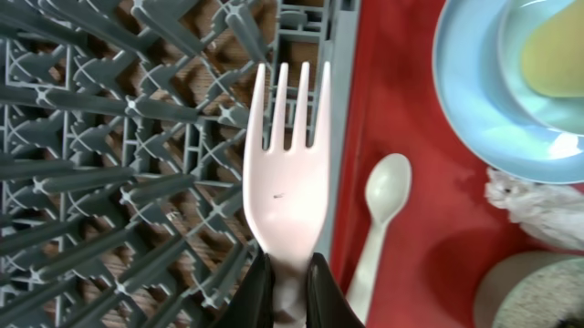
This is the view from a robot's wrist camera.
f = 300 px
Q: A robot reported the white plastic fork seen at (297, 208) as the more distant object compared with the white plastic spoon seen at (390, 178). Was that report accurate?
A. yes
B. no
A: B
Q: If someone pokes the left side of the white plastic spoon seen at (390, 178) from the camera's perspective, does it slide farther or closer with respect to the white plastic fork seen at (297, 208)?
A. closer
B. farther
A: B
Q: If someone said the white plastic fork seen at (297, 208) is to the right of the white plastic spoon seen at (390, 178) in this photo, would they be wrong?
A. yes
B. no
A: A
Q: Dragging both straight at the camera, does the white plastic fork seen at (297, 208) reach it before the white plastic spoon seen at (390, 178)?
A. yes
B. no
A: A
